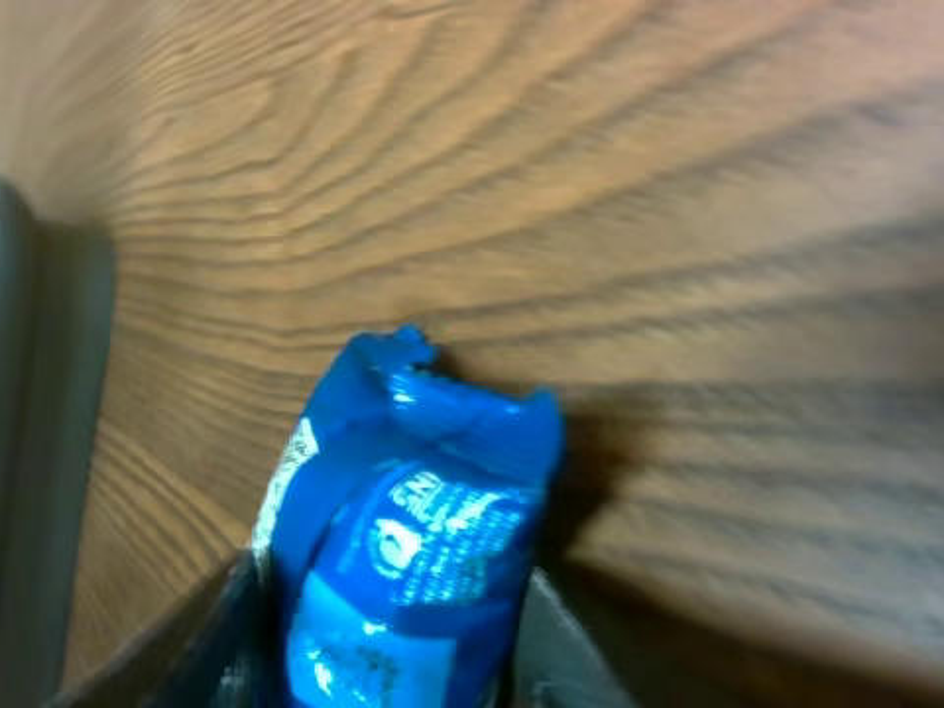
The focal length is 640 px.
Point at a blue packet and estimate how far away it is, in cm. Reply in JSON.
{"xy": [400, 514], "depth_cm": 7.8}
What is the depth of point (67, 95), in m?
0.379
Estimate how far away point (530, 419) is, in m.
0.087
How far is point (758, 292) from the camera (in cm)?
8.0
